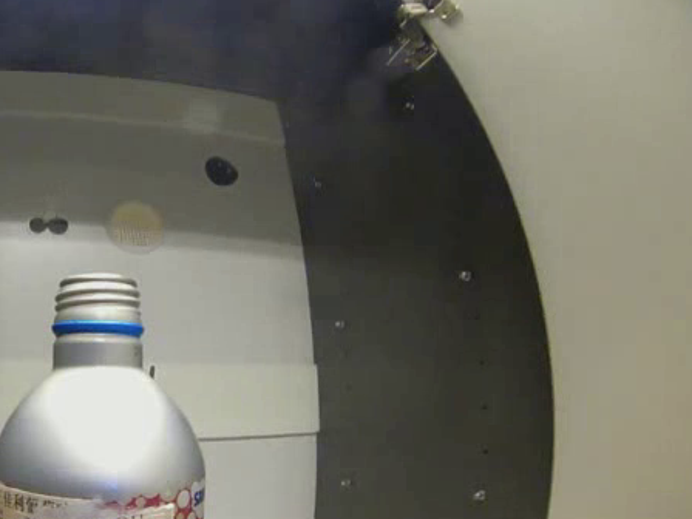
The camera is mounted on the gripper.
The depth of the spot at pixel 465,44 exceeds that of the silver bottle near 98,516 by twenty-four centimetres.
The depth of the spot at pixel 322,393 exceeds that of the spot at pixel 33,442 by thirty-seven centimetres.
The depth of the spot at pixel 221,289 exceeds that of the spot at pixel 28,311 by eleven centimetres.
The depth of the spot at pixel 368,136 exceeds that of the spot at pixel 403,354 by six centimetres.
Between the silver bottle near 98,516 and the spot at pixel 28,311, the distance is thirty-two centimetres.
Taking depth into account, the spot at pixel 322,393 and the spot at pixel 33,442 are thirty-eight centimetres apart.
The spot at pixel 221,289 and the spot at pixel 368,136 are twenty-one centimetres apart.
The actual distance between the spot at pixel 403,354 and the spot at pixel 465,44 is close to twenty-six centimetres.
